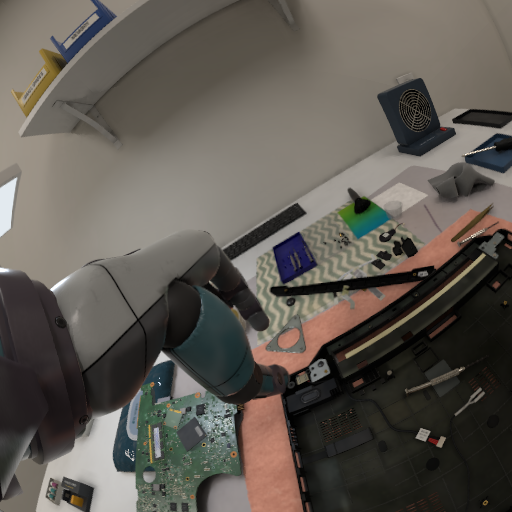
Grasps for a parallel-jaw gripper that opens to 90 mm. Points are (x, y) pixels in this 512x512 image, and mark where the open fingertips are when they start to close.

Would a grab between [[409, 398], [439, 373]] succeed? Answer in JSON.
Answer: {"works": false, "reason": "too_narrow"}

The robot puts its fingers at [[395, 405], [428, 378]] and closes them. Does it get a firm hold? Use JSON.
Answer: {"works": false, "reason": "slips"}

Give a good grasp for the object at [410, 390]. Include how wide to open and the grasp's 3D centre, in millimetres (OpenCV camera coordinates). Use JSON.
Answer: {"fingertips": [[419, 370], [429, 403]], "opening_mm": 37, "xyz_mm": [157, 121, 161]}

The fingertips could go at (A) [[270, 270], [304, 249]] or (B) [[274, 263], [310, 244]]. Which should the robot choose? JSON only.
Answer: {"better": "B", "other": "slips"}

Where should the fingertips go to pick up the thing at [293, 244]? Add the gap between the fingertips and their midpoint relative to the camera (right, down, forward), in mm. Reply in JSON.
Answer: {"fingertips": [[274, 268], [312, 245]], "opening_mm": 90, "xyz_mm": [75, 3, 480]}

